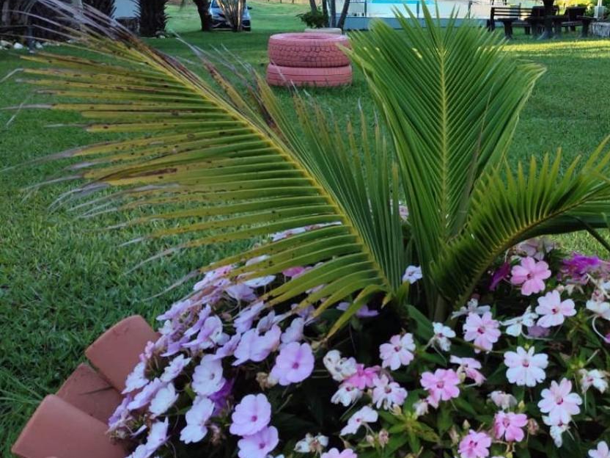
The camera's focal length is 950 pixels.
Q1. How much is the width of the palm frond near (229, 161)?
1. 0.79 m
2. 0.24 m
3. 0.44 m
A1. 2

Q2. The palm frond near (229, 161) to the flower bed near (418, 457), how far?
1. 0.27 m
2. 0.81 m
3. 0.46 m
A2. 3

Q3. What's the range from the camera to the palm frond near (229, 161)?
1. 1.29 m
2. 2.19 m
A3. 1

